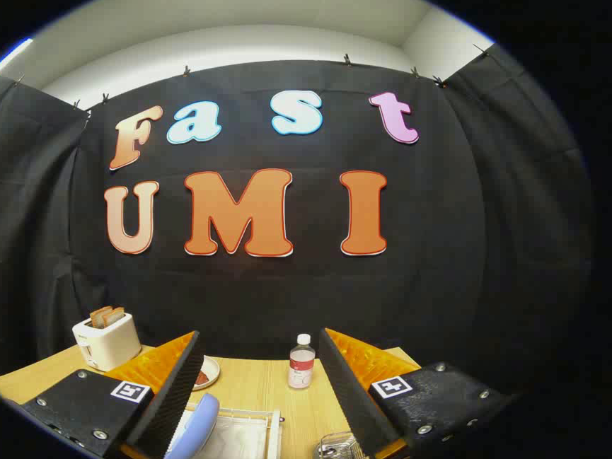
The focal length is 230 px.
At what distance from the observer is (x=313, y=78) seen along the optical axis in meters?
0.703

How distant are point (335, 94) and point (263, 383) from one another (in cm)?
105.7

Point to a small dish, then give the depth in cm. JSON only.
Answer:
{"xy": [210, 370], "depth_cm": 46.8}

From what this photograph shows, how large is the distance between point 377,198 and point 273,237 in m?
0.348

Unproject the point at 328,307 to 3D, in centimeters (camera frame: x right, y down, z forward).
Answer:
(7.7, 26.9, 67.1)

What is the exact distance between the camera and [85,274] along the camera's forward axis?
59.5 cm

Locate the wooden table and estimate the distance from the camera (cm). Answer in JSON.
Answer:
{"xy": [251, 385], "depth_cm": 44.0}

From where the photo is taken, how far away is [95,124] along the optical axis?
0.619 m

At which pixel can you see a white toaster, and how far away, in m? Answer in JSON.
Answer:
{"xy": [106, 340], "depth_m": 0.341}

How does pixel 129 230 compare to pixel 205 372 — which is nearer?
pixel 205 372

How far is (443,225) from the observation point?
0.704 metres

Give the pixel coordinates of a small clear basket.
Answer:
[334,452]

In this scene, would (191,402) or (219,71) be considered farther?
(219,71)

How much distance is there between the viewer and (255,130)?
682 millimetres

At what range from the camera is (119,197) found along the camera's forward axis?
0.647m

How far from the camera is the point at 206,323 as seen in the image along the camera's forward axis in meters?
0.650

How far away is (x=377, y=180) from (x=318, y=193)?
20.0 centimetres

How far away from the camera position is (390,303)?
682 mm

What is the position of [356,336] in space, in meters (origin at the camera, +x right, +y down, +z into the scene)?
(0.183, 0.391, 0.672)

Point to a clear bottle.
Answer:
[301,362]

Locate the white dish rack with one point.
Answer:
[240, 445]

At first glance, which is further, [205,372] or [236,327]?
[236,327]

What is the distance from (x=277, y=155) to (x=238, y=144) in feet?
0.444
